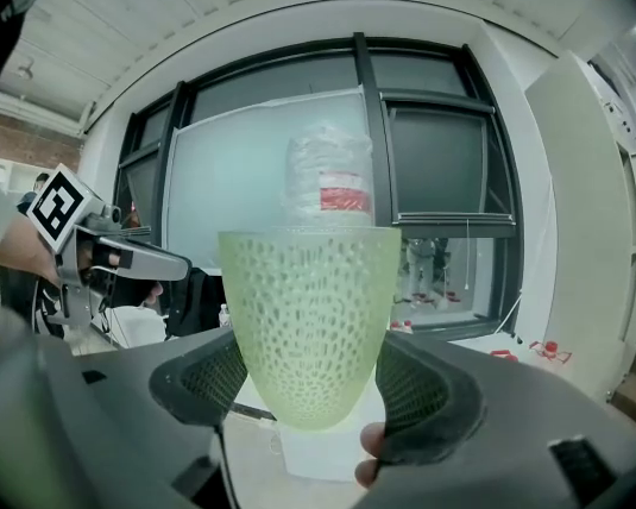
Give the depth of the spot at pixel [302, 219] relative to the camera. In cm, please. 44.4
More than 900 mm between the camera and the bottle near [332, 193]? no
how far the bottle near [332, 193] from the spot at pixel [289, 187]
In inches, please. 5.1
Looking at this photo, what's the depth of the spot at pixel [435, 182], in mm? 975
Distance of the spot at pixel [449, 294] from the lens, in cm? 112.9
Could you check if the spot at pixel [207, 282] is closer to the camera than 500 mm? no
